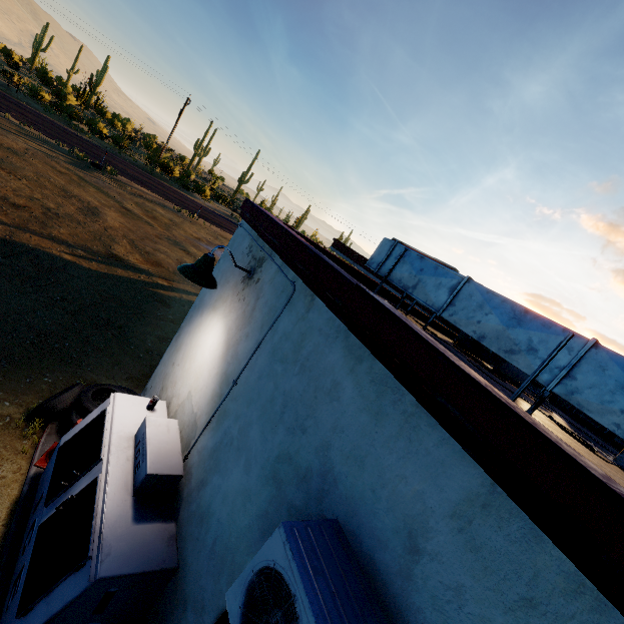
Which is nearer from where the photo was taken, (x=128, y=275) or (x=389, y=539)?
(x=389, y=539)

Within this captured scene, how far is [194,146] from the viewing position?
5991 centimetres

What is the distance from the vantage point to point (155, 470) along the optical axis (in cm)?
297

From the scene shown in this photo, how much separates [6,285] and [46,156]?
14.1 meters

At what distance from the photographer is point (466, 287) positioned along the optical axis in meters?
2.76

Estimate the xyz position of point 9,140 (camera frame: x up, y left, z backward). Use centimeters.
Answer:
(826, 1458, -1546)

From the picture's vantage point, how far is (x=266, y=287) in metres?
3.30

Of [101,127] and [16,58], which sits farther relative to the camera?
[16,58]

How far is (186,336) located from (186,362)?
0.50m

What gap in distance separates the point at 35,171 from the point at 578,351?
1933 cm

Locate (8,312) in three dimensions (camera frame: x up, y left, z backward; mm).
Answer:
(2, 6025, -6373)

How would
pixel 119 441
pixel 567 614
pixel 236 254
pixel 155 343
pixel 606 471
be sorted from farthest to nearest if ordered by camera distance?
pixel 155 343
pixel 236 254
pixel 119 441
pixel 606 471
pixel 567 614

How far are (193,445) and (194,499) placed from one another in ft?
1.66

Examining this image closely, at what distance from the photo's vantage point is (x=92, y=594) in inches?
93.9

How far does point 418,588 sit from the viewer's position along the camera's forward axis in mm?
1360

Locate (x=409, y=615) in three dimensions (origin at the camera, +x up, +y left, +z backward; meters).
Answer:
(-1.28, -0.41, -1.35)

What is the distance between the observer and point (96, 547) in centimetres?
250

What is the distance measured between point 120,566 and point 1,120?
24803 millimetres

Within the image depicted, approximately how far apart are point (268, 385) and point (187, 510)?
4.78 ft

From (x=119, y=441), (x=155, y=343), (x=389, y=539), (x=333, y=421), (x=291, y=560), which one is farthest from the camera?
(x=155, y=343)

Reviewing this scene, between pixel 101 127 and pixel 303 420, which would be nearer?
pixel 303 420

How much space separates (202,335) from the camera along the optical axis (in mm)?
4147

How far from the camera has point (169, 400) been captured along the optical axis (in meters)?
4.21
